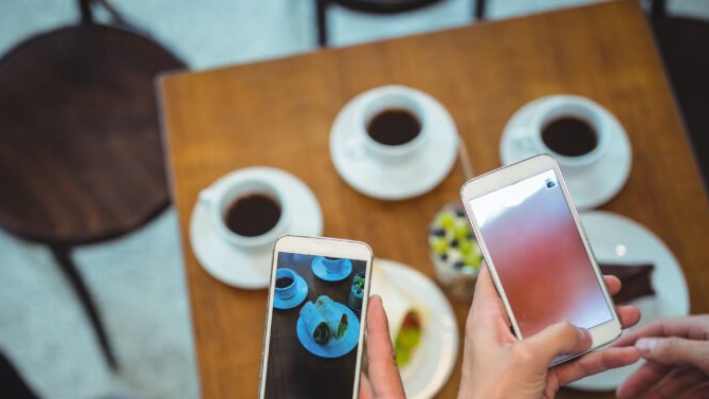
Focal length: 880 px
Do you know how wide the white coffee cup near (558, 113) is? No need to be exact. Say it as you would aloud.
Nine centimetres.
